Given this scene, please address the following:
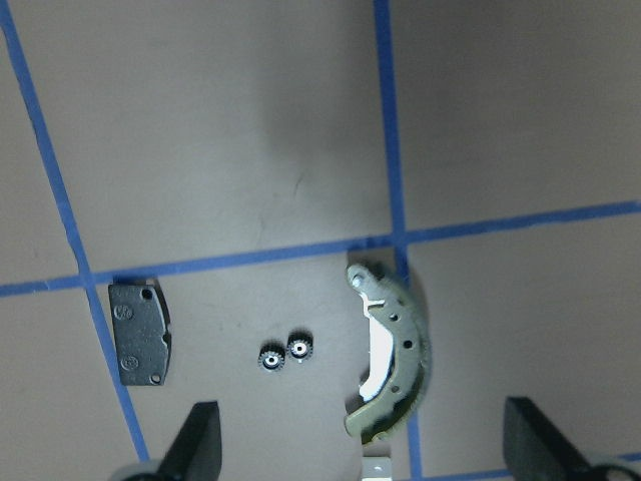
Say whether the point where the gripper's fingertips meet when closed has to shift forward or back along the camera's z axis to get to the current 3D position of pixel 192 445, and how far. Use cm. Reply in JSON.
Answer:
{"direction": "back", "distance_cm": 4.2}

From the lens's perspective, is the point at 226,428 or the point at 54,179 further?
the point at 226,428

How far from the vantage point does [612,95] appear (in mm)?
313

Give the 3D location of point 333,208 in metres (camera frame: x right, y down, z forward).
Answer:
(0.007, -0.024, 0.339)

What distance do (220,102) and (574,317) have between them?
1.035ft

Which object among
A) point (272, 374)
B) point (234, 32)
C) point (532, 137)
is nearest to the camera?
point (234, 32)

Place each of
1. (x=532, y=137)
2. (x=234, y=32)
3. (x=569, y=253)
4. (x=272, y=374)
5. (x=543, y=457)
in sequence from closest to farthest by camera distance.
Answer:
(x=543, y=457) < (x=234, y=32) < (x=532, y=137) < (x=569, y=253) < (x=272, y=374)

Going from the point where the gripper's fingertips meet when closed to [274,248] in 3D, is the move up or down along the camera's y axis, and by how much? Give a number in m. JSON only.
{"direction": "up", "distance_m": 0.053}

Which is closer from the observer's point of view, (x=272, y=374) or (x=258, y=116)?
(x=258, y=116)

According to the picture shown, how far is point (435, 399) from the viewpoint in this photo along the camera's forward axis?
1.298 ft

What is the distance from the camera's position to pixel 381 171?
0.329 metres

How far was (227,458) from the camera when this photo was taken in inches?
16.36

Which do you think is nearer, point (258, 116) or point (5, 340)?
point (258, 116)

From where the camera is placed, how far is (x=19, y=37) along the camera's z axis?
0.296m

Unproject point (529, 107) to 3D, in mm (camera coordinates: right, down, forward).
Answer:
(140, -92, 316)

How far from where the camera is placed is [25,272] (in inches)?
13.89

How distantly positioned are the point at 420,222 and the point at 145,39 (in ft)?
0.733

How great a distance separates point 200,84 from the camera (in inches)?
12.14

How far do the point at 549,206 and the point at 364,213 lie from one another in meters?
0.135

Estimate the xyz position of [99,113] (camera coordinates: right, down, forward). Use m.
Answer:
(-0.151, -0.087, 0.314)

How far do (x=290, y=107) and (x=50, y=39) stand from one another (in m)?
0.159

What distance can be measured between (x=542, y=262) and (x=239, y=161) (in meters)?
0.238

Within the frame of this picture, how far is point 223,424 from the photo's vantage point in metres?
0.404

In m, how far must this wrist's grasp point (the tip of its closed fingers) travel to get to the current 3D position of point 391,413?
0.236

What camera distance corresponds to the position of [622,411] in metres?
0.402

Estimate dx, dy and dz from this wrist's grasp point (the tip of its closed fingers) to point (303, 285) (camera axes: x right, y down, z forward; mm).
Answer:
(-27, -24, 199)

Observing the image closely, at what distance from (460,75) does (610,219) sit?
0.518 ft
